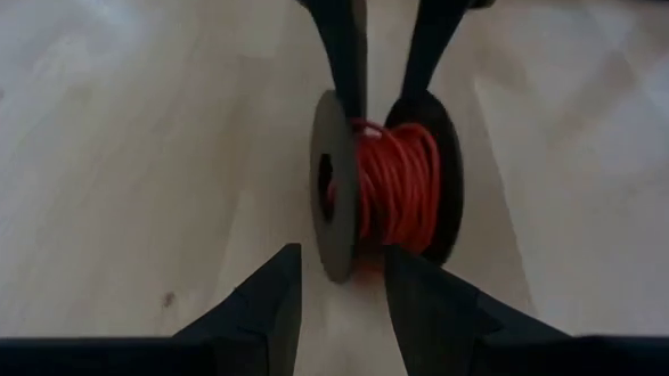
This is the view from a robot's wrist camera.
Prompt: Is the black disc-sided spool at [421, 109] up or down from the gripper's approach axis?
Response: It's up.

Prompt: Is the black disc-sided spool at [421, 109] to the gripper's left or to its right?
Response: Right.

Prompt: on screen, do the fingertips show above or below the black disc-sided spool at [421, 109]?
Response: In the image, the fingertips are below the black disc-sided spool at [421, 109].

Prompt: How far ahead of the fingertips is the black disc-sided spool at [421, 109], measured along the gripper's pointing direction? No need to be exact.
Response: It's 4 cm.

